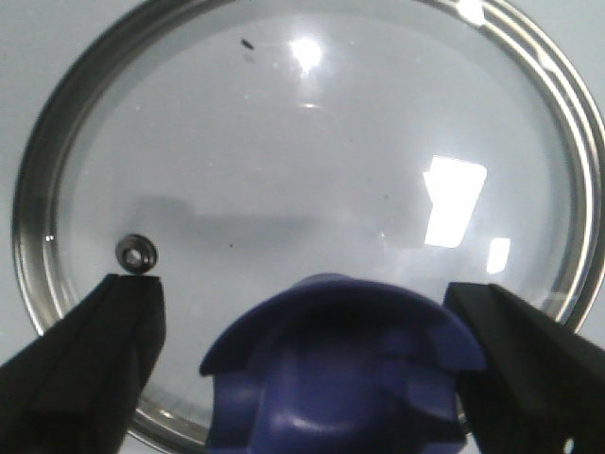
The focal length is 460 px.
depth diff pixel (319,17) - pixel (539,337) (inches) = 1.5
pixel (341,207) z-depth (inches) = 5.6
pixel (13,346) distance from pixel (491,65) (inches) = 6.7
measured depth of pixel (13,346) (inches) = 6.0
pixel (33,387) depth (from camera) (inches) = 2.7
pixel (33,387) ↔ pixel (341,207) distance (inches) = 3.7
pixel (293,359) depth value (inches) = 3.8
